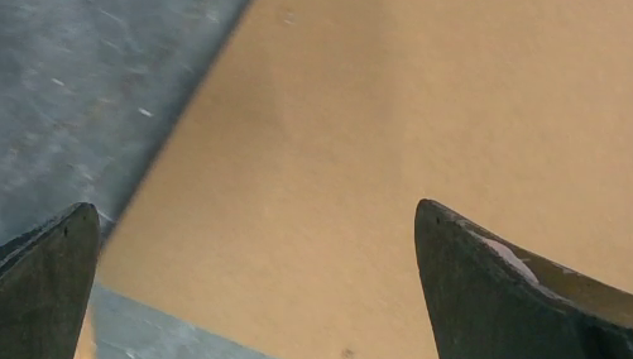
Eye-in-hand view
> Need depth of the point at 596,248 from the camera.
Roughly 30.0cm.
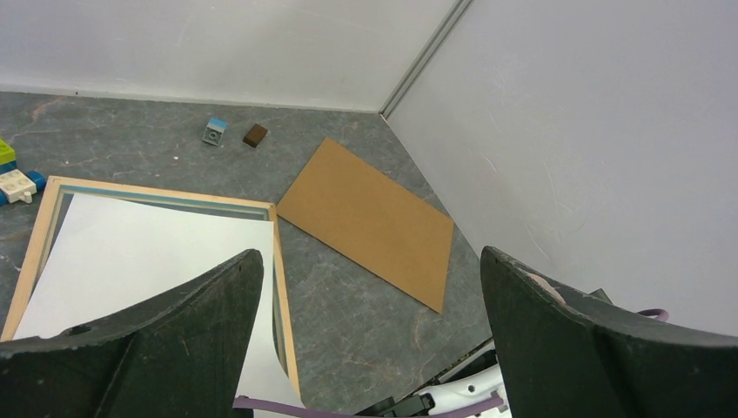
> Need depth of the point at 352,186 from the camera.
Roughly 88.9cm.
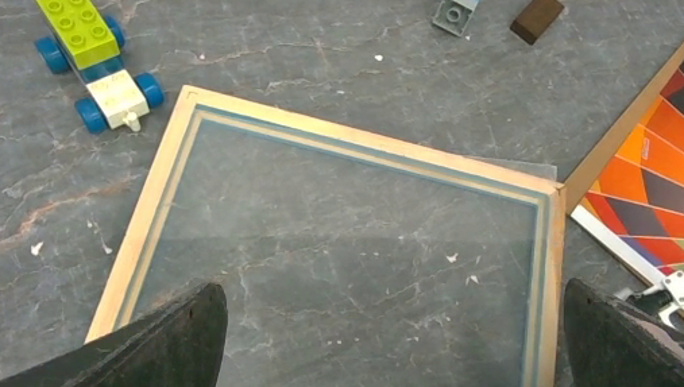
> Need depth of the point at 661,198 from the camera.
Roughly 52.8cm.
